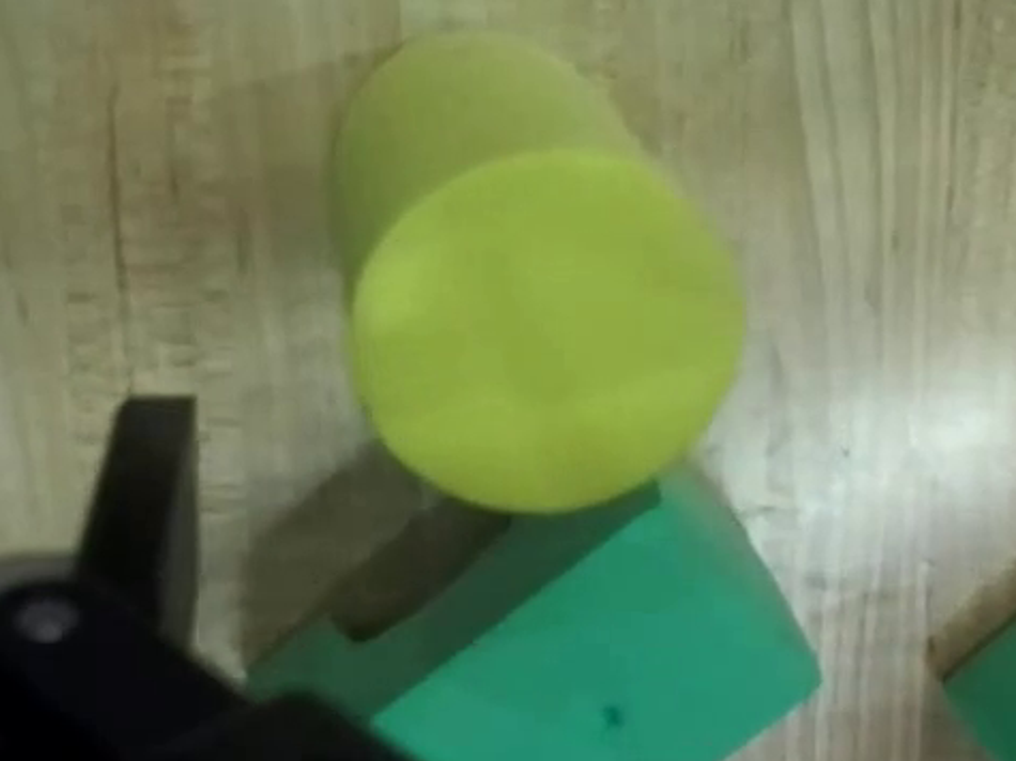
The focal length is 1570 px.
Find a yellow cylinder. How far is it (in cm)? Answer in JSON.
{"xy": [540, 270], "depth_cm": 14.9}
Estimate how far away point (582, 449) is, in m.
0.155
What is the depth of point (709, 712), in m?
0.210
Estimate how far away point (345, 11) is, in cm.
22.0
